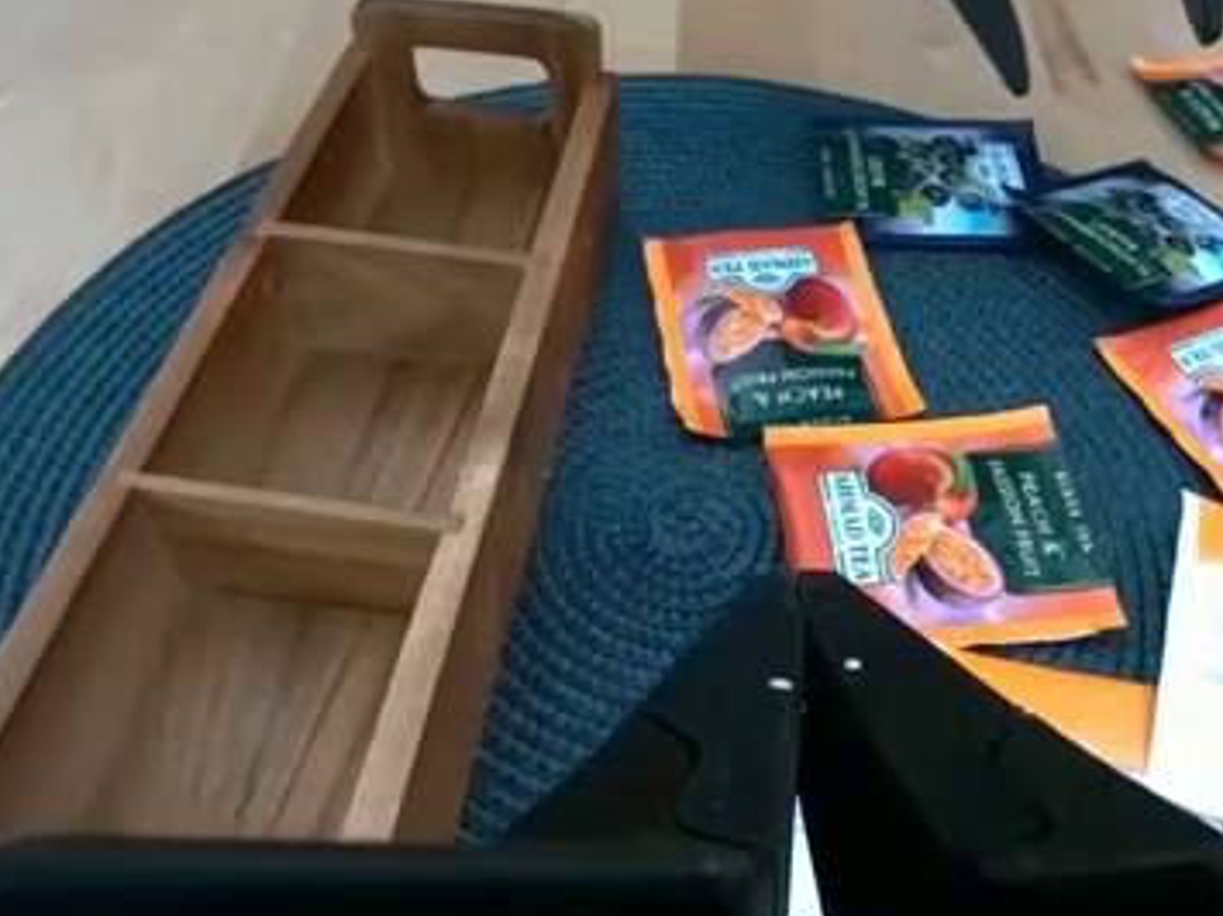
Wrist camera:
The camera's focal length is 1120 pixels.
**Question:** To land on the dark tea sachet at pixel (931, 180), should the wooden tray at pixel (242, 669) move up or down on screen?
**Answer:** up

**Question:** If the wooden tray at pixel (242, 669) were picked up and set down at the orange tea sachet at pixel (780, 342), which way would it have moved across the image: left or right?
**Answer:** right

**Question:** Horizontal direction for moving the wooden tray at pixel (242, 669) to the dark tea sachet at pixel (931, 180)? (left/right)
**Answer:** right

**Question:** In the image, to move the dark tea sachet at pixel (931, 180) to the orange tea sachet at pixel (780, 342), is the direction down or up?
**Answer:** down

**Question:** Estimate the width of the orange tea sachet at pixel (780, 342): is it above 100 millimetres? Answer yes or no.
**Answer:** no

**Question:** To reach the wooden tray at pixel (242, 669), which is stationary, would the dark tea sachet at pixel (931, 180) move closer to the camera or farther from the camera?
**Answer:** closer

